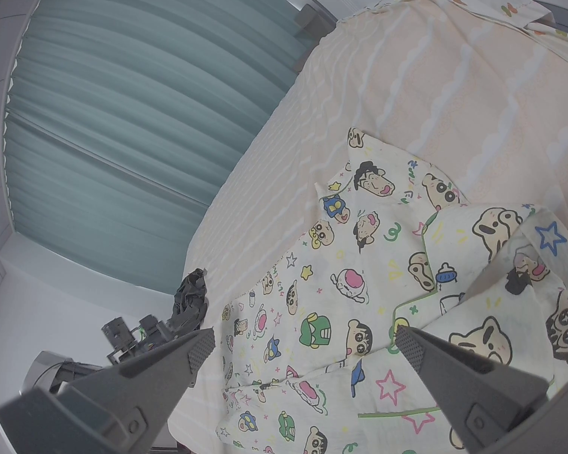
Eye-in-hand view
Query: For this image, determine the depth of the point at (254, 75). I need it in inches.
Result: around 46.0 inches
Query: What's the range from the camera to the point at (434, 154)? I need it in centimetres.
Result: around 17.4 centimetres
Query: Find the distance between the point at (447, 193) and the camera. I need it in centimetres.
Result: around 14.7 centimetres
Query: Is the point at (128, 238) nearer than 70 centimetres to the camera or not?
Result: no
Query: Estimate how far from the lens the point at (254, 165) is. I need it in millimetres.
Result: around 848 millimetres
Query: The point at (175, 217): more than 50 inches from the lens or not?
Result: yes
